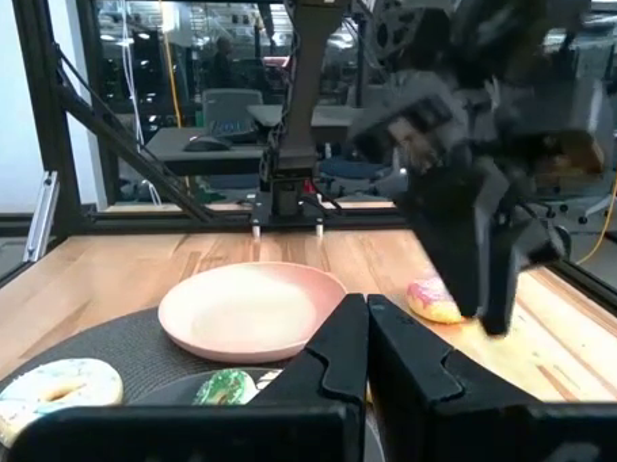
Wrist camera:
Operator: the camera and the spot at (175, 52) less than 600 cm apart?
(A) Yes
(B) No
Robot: (A)
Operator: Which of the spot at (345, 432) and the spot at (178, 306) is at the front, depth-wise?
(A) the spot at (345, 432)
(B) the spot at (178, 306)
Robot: (A)
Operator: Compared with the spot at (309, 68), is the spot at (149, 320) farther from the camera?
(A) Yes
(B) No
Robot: (B)
